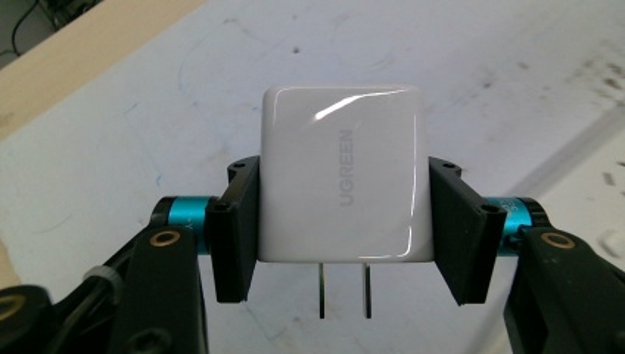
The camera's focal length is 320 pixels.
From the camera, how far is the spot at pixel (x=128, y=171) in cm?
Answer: About 24.8 centimeters
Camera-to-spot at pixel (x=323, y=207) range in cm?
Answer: About 9.4 centimeters
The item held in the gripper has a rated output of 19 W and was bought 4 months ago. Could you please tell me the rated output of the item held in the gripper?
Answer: 19 W
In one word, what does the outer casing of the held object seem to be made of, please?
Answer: Plastic
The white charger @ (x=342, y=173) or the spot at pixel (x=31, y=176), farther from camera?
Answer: The spot at pixel (x=31, y=176)
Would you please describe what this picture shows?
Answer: A black gripper with blue-teal parts is holding a white UGREEN plug-in charger above a scuffed, light-coloured surface.
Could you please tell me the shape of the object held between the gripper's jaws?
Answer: It is roughly square with rounded corners.
